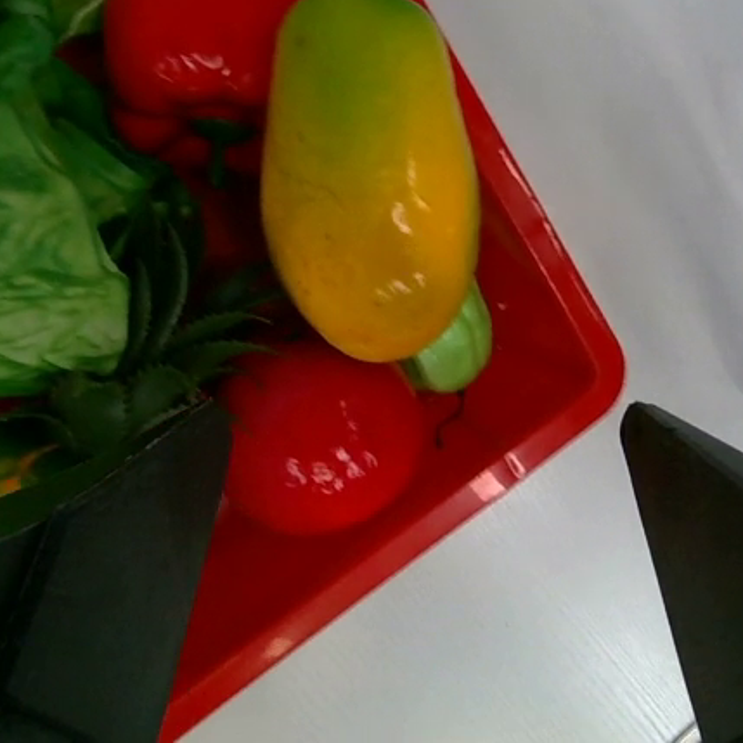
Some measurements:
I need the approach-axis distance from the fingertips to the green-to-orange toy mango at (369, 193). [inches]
approx. 2.5 in

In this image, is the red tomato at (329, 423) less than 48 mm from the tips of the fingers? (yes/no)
no

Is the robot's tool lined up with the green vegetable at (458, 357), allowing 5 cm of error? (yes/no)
no

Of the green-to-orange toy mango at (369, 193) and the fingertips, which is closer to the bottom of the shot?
the fingertips

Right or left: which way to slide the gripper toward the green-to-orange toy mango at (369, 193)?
left

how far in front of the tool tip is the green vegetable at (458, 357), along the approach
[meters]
approx. 0.082 m

